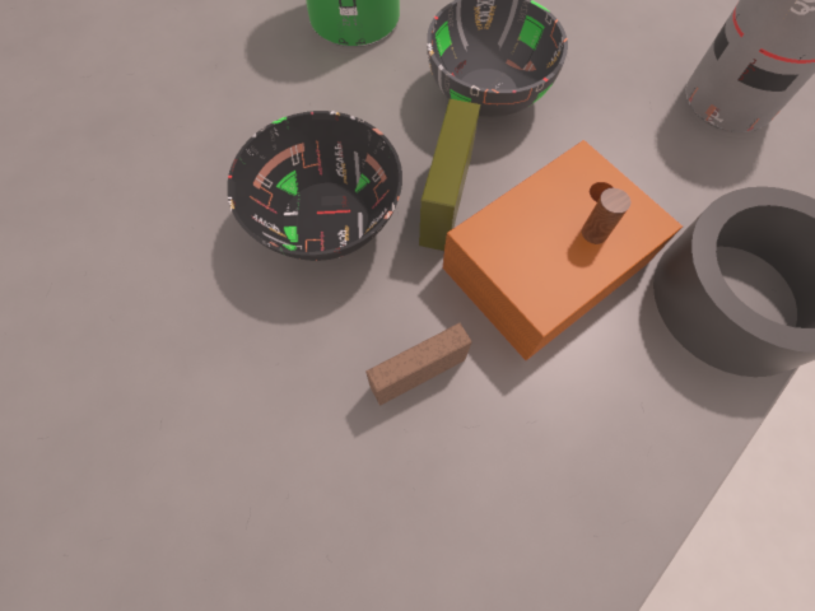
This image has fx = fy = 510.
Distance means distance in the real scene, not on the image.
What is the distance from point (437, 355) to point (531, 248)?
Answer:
Around 8 cm.
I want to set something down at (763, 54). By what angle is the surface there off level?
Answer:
Around 90 degrees.
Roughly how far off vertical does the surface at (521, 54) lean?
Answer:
Around 39 degrees.
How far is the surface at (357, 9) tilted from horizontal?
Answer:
Around 90 degrees.
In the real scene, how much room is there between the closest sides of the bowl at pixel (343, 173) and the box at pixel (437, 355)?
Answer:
Around 7 cm.
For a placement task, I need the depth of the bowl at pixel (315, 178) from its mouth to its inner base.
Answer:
Around 4 cm.
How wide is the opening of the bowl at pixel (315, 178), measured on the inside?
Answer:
Around 10 cm.
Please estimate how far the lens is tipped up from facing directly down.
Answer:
Around 23 degrees.
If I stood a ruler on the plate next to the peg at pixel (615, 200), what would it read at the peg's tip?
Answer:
Around 3 cm.
